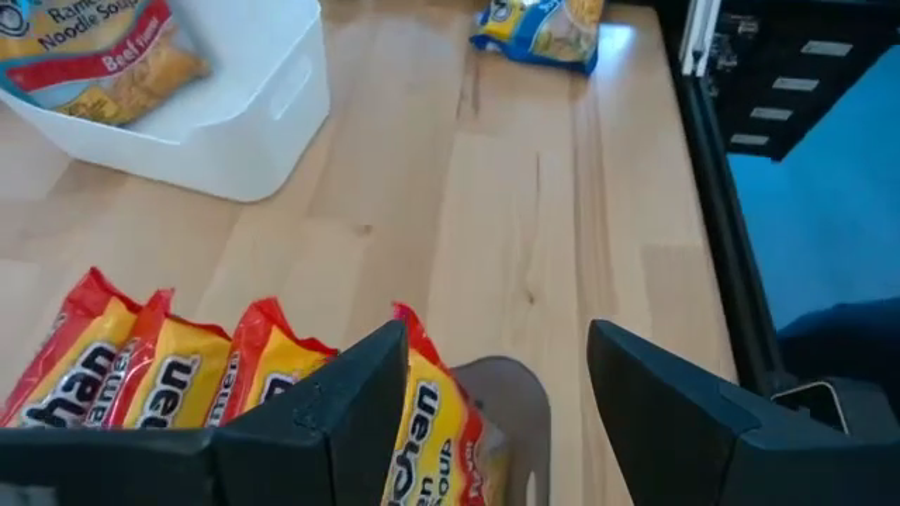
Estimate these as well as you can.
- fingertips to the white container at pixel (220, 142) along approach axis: 18.6 cm
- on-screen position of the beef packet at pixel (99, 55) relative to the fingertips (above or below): Above
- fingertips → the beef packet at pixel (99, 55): 35.2 cm
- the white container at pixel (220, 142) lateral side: Left
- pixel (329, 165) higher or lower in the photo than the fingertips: Higher
